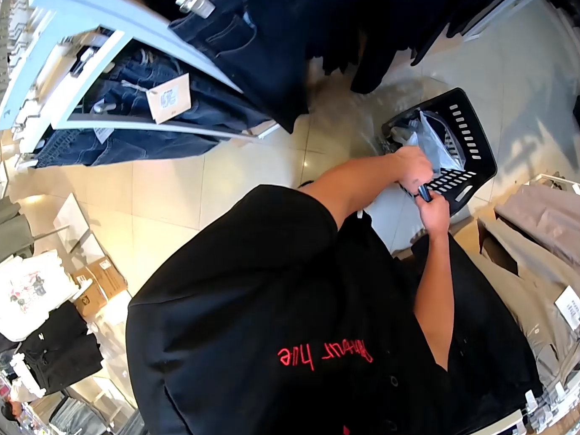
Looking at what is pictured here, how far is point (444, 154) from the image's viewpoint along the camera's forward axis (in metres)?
0.90

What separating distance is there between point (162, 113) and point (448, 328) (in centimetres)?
71.9

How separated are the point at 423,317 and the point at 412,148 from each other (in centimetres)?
37.0

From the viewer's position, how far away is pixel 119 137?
0.50 m

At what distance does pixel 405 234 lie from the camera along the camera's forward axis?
54.64 inches

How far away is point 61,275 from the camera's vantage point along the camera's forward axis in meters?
1.26

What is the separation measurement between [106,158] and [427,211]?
2.566ft

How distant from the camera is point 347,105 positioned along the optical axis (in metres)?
1.28

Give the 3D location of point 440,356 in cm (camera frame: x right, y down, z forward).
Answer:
(24.4, 20.7, 31.2)

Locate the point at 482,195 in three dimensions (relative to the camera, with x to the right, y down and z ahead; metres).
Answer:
(1.187, -0.160, 1.255)

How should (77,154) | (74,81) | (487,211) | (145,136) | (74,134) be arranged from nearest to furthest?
(74,81) < (74,134) < (77,154) < (145,136) < (487,211)

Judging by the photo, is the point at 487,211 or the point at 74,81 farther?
the point at 487,211

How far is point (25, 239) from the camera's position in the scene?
1.07m

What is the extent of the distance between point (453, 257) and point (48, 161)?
1378 mm

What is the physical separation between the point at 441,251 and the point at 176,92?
0.66 m

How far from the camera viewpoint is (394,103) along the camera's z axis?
130.0 centimetres

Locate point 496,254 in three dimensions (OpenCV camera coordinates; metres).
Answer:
(1.064, 0.152, 0.995)

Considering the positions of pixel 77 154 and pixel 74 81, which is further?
pixel 77 154

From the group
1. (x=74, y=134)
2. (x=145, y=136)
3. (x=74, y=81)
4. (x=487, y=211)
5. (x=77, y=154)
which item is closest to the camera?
(x=74, y=81)

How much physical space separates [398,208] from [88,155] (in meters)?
1.48

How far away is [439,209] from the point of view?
53.9cm

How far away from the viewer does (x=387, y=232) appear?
1416mm
